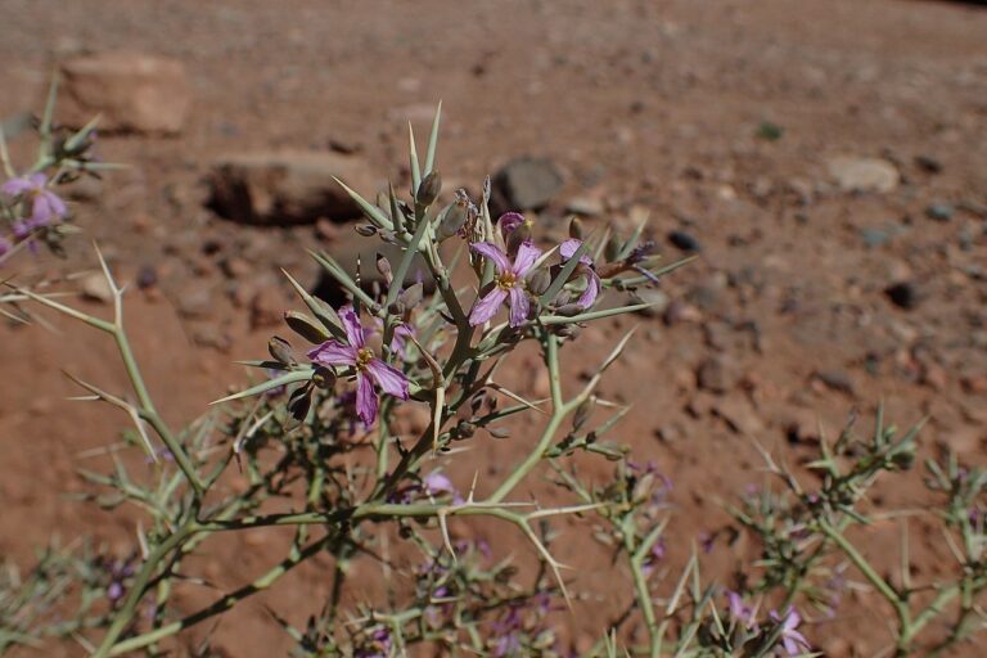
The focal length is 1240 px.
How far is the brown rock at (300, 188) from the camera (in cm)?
77.6
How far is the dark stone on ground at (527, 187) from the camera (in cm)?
78.8
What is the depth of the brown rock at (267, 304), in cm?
68.0
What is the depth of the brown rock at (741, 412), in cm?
59.9
